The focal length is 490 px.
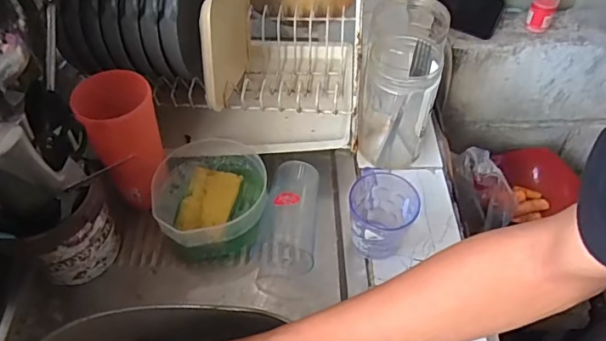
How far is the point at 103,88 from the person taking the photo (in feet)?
1.982

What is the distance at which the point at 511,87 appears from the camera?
97.1cm

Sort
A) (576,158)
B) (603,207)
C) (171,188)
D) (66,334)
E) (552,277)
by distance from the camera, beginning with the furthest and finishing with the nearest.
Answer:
(576,158), (171,188), (66,334), (552,277), (603,207)

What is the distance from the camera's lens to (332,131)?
2.275ft

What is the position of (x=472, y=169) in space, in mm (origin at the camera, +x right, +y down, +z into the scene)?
(278, -1, 816)

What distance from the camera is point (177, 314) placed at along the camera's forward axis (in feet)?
1.950

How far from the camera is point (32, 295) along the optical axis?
605mm

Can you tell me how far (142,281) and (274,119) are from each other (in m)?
0.289

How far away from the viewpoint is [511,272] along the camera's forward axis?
363 mm

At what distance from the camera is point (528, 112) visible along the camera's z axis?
1027mm

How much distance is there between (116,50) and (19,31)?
118mm

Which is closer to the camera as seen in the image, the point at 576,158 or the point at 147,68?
the point at 147,68

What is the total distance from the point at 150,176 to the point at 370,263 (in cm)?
29.6

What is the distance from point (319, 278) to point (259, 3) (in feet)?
1.606

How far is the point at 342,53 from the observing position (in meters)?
0.806

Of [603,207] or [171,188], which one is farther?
[171,188]

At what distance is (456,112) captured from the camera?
1.021 m

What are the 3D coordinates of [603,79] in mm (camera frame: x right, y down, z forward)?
(575, -174, 956)

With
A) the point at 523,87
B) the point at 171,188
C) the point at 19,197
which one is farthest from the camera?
the point at 523,87

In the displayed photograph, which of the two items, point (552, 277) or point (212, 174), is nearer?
point (552, 277)

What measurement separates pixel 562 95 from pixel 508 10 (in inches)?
7.97

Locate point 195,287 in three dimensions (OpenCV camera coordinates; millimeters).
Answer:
(-132, 145, 603)

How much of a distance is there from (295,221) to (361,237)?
0.317 ft
